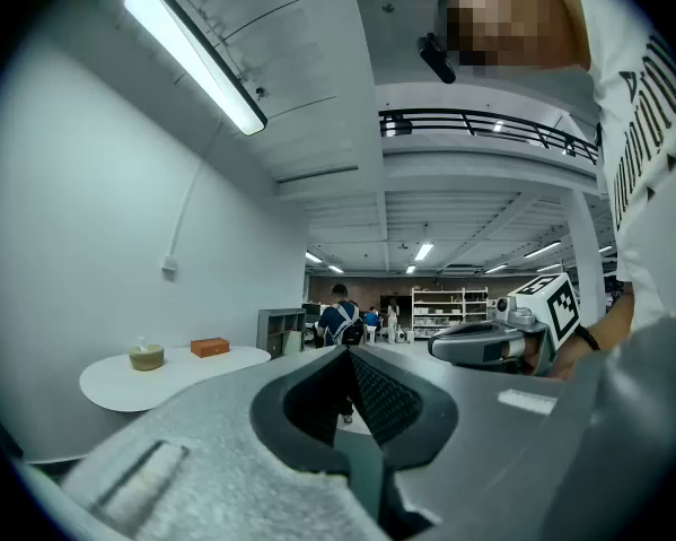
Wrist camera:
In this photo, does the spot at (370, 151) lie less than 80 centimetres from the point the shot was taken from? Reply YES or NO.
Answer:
NO
